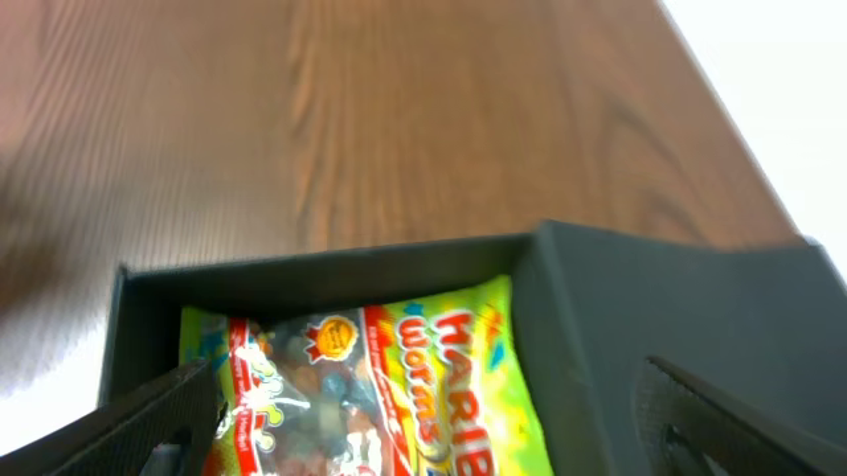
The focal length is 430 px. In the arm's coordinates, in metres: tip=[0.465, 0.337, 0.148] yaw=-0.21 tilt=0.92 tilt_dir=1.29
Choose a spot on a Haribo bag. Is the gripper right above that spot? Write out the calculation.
Haribo bag: at (375, 390)
Where the gripper would land: (394, 431)
Error right in the picture ≈ -0.010 m
Error up in the picture ≈ 0.018 m
Picture right, in the arm's axes = (cos(yaw), sin(yaw)) = (cos(-0.21), sin(-0.21)) = (0.978, -0.208)
Picture up, in the arm's axes = (-sin(yaw), cos(yaw)) = (0.208, 0.978)
Move = error right · picture right + error up · picture up = -0.010 · (0.978, -0.208) + 0.018 · (0.208, 0.978) = (-0.006, 0.020) m
Target = tip + move = (0.465, 0.337) + (-0.006, 0.020) = (0.459, 0.357) m
Length of the move = √((-0.006)² + 0.020²) = 0.021 m
Lined up (within 0.02 m)? 0.021 ≥ 0.02, so no
